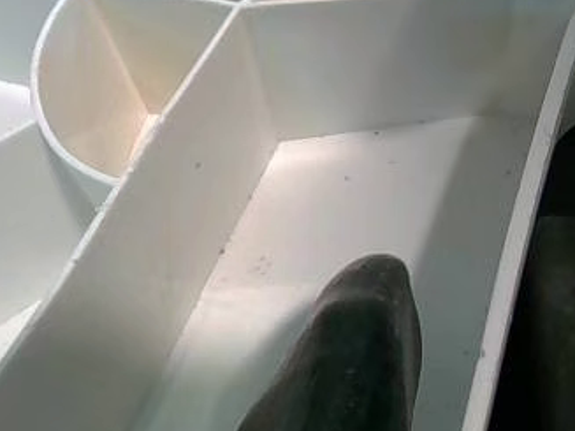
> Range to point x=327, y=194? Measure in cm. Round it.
about 16 cm
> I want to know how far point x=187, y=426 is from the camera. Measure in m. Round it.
about 0.13 m
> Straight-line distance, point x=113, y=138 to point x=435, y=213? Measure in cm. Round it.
about 7 cm
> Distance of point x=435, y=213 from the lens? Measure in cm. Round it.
about 15 cm
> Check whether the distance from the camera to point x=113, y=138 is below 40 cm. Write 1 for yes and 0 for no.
1
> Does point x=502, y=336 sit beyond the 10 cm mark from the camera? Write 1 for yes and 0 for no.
0
